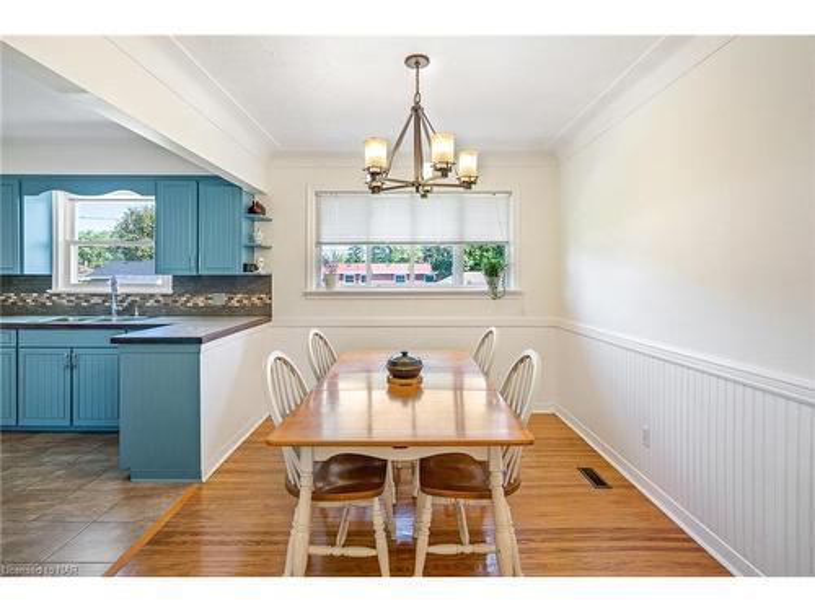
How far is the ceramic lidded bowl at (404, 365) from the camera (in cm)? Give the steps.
Endpoints: (386, 365), (422, 365)
Physical span ≈ 17.8 cm
Apparent span = 422 - 386 = 36 px
Focal length ≈ 460 px
Distance from the camera = focal length × physical span / apparent span = 460 × 17.8 / 36 = 227.4 cm
